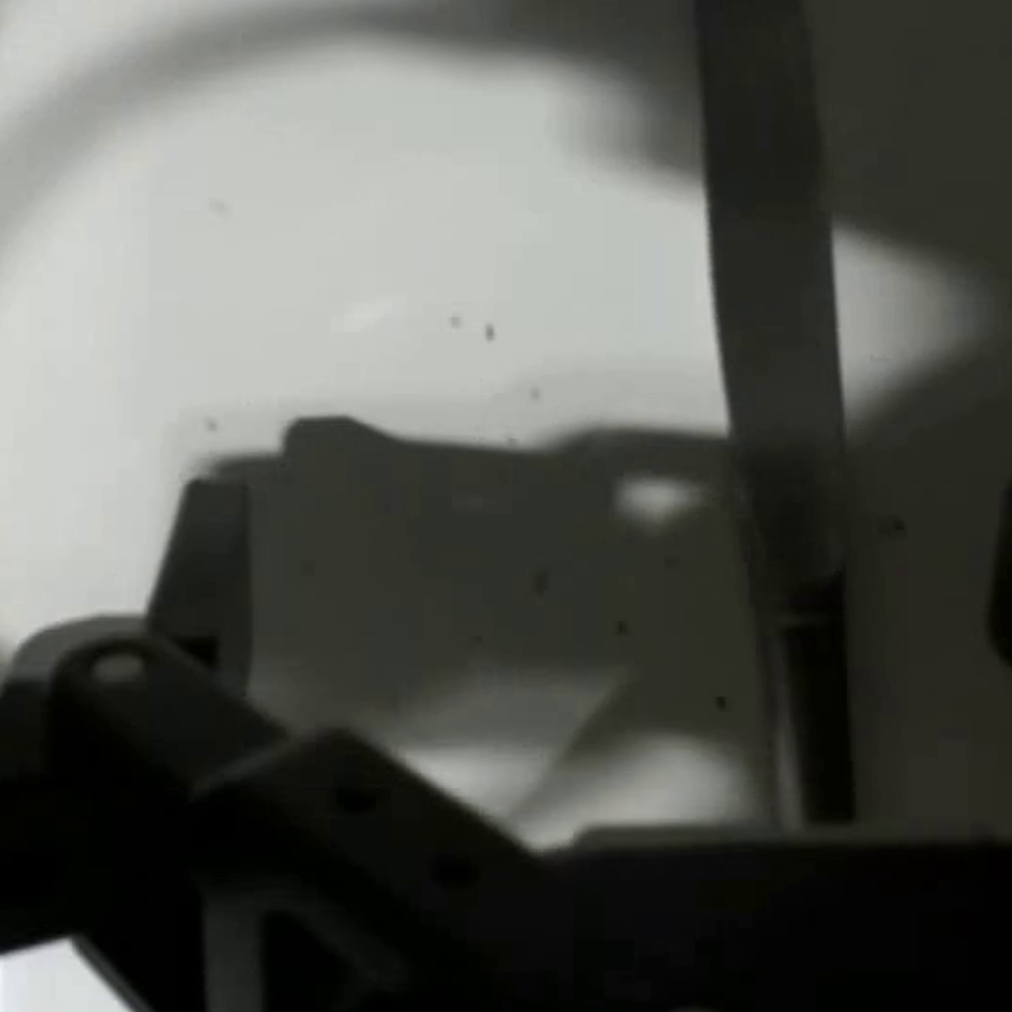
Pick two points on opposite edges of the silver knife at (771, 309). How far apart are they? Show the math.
Real size: about 1.7 cm
Edges: (714, 314), (836, 304)
Size in pixels = sqrt((836 - 714)^2 + (314 - 304)^2) = 122 px
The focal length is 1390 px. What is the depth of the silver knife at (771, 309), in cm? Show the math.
Depth = focal length * real size / size in pixels = 1390 * 1.7 / 122 = 19.4 cm
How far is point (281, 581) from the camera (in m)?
0.180
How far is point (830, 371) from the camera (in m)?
0.191
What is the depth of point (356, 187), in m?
0.187
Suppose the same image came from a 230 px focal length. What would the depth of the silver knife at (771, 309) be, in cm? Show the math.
Depth = focal length * real size / size in pixels = 230 * 1.7 / 122 = 3.2 cm
